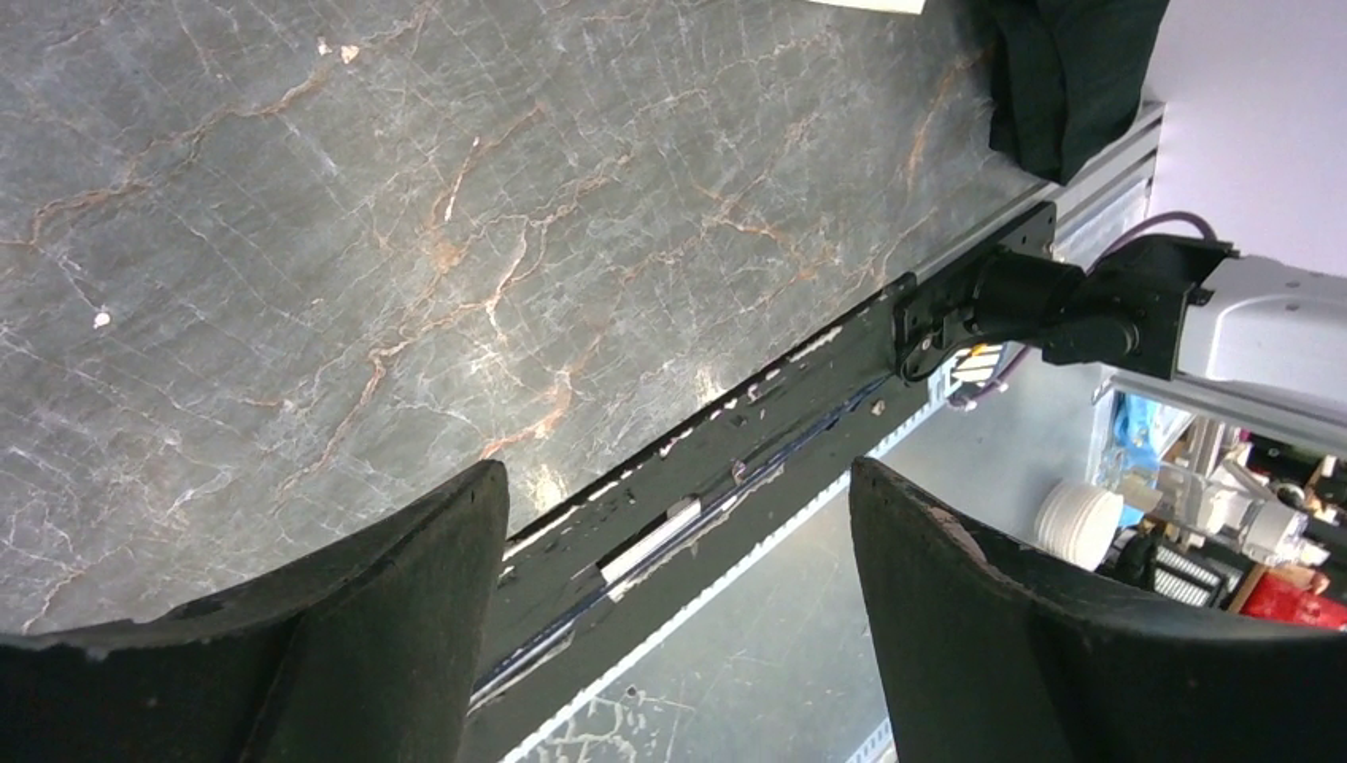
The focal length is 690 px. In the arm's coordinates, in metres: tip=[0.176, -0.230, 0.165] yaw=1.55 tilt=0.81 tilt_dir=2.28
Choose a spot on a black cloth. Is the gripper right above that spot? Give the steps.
Black cloth: at (1077, 43)
Spot straight below the gripper: (425, 313)
Gap right in the image ≈ 0.361 m
Gap up in the image ≈ 0.107 m
Image right, in the arm's axes = (cos(yaw), sin(yaw)) = (cos(1.55), sin(1.55)) = (0.021, 1.000)
Image up, in the arm's axes = (-sin(yaw), cos(yaw)) = (-1.000, 0.021)
Move = gap right × image right + gap up × image up = 0.361 × (0.021, 1.000) + 0.107 × (-1.000, 0.021) = (-0.099, 0.363) m
Target = tip + move = (0.176, -0.230) + (-0.099, 0.363) = (0.077, 0.133) m
Length of the move = √((-0.099)² + 0.363²) = 0.376 m
Lined up (within 0.02 m)? 0.376 ≥ 0.02, so no
